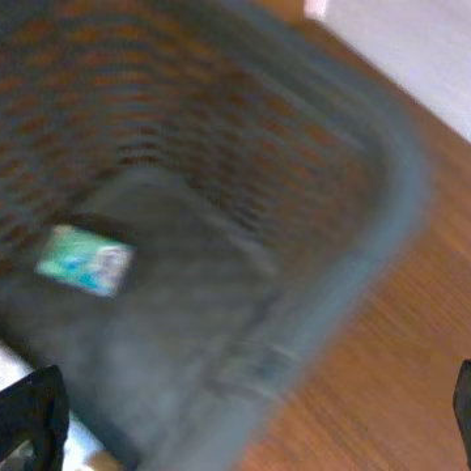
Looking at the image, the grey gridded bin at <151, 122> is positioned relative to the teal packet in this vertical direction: up.
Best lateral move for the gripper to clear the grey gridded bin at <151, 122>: right.
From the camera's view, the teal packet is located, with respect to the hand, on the left.
